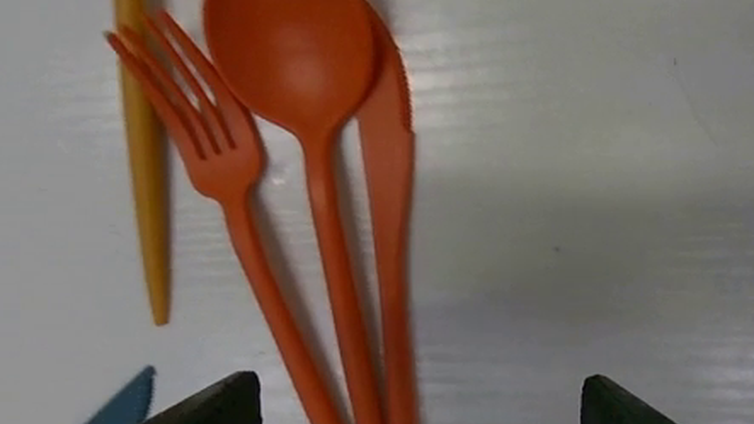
In what sideways direction, relative to this photo, does the orange spoon near column 286, row 24 have to be moved to line up with the gripper?

right

The slim orange utensil near column 215, row 135 must be brought in line with the gripper. Does it move left or right in the image?

right

Moving the slim orange utensil near column 215, row 135 toward the orange spoon near column 286, row 24: up or down, as seen in the picture?

up

